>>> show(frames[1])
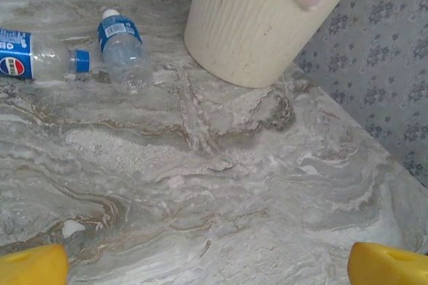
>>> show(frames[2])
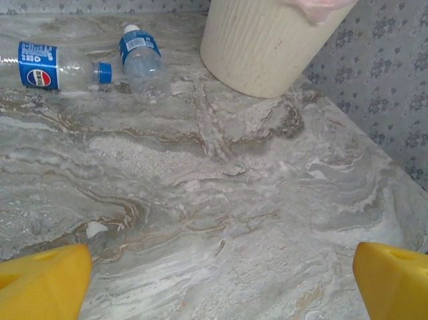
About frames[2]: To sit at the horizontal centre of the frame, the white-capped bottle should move right.
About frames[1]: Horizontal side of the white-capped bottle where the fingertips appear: right
